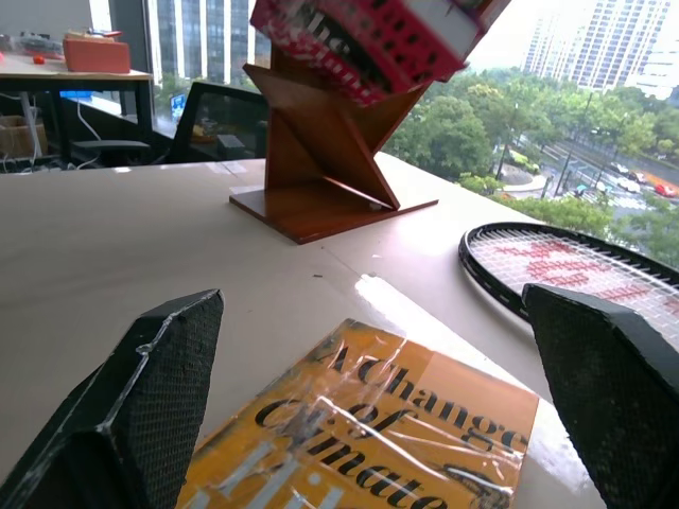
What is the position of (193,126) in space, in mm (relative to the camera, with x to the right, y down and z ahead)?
(-381, -351, 1128)

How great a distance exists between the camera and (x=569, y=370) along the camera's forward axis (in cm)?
8.2

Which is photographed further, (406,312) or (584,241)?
(584,241)

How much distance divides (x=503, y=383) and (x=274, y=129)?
0.460 metres

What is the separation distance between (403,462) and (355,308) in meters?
0.169

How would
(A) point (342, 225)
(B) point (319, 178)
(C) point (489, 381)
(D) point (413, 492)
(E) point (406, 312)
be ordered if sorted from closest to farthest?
(D) point (413, 492)
(C) point (489, 381)
(E) point (406, 312)
(A) point (342, 225)
(B) point (319, 178)

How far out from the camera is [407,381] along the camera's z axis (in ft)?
0.907

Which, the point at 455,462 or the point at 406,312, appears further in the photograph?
the point at 406,312

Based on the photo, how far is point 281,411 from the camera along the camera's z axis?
24.5cm

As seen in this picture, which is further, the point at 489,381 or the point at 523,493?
the point at 489,381

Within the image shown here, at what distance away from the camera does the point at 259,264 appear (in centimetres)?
43.0

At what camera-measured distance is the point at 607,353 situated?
0.071 m

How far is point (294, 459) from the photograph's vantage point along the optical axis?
0.710ft

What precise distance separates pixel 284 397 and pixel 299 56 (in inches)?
13.49

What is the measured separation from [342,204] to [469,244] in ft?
0.615

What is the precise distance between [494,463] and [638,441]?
0.186 metres

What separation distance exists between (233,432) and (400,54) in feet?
1.119

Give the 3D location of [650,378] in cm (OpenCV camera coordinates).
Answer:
(4.8, 1.8, 6.2)

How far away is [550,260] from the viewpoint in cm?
48.2

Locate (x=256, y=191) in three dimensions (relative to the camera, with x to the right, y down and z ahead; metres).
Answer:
(-0.112, -0.093, 0.604)

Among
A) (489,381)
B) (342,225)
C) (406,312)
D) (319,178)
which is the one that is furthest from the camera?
(319,178)

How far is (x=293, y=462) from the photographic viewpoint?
21.5 cm

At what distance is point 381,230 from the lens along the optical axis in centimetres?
54.1
